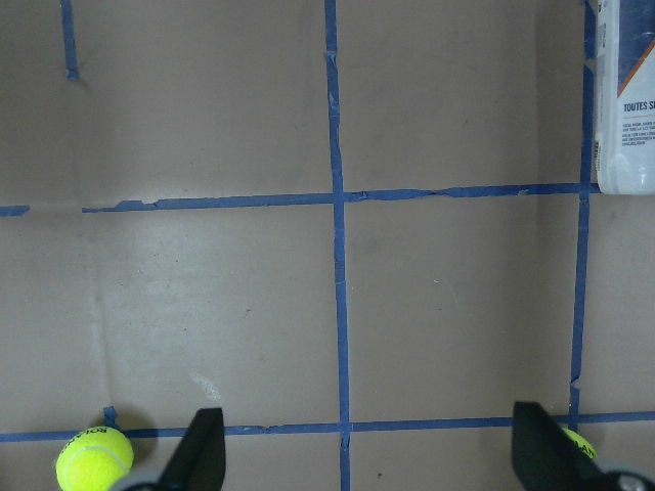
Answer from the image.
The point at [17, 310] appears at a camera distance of 474 mm.
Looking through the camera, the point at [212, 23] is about 431 mm away.
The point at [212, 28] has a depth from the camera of 432 mm.
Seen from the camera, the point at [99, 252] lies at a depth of 464 mm.
